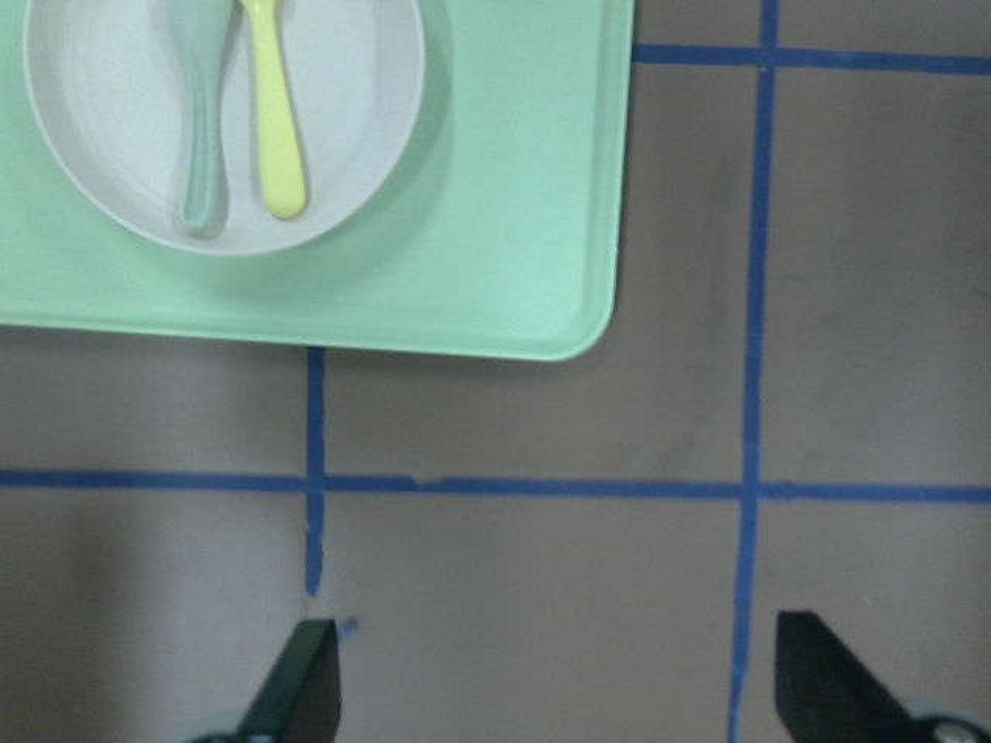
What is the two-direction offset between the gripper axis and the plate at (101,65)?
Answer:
Left 0.225 m; up 0.198 m.
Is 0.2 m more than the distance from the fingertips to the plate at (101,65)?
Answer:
No.
